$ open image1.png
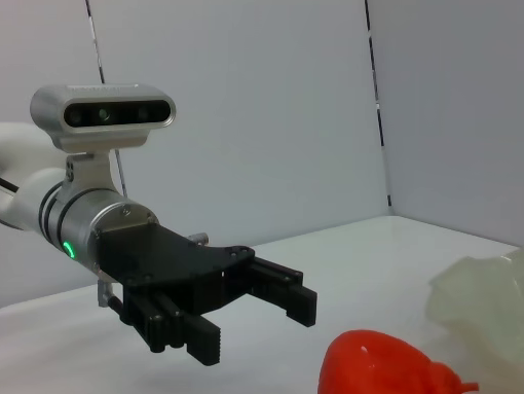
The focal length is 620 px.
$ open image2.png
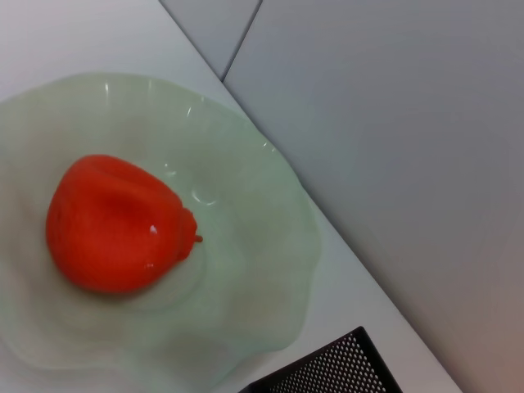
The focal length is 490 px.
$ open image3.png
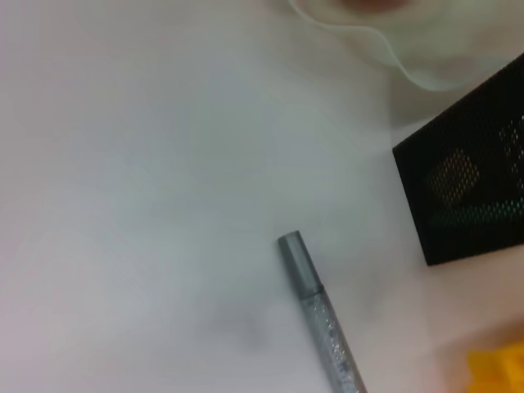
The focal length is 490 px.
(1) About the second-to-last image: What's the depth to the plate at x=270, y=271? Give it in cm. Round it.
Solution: 34 cm
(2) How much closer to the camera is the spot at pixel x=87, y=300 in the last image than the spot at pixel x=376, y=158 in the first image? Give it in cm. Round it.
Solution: 74 cm
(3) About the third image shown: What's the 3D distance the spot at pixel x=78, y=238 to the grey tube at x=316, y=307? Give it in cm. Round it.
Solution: 12 cm
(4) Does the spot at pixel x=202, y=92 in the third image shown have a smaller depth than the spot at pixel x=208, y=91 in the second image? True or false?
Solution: true
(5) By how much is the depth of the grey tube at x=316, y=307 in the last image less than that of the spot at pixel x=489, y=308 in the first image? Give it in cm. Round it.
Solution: 26 cm
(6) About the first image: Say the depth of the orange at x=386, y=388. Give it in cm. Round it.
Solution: 38 cm
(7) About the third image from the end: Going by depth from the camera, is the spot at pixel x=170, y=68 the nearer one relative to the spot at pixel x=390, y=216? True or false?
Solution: true
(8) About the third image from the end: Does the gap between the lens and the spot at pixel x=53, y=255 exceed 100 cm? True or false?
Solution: false
